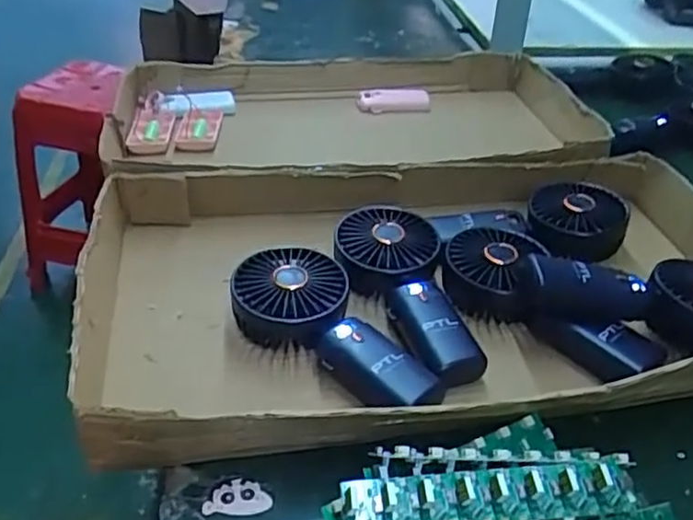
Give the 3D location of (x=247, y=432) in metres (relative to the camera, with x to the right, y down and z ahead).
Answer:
(-0.060, 0.103, 0.407)

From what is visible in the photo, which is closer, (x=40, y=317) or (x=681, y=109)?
(x=681, y=109)

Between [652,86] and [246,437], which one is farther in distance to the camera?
[652,86]

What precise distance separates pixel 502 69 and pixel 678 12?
493 millimetres

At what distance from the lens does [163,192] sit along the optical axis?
23.09 inches

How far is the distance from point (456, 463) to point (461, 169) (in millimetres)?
350

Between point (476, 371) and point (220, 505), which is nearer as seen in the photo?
point (220, 505)

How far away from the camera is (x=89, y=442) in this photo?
1.311 feet

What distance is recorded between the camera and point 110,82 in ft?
4.68

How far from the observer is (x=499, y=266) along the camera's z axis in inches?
21.10

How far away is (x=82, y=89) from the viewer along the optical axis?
1424mm

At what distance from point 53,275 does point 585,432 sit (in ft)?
4.66

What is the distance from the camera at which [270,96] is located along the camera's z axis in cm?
88.5

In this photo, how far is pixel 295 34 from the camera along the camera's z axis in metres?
1.05

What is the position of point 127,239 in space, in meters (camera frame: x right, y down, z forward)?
(-0.191, -0.018, 0.594)

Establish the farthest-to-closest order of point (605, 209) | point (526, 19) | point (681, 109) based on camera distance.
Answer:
point (526, 19) > point (681, 109) > point (605, 209)

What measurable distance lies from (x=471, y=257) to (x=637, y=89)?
544 millimetres

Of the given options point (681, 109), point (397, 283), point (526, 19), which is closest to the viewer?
point (397, 283)

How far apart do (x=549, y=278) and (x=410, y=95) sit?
1.500 feet

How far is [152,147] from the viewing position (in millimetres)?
742

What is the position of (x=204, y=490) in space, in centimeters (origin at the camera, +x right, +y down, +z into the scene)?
(-8.6, 14.0, 41.3)

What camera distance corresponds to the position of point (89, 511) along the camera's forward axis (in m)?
1.20

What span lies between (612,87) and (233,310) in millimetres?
704
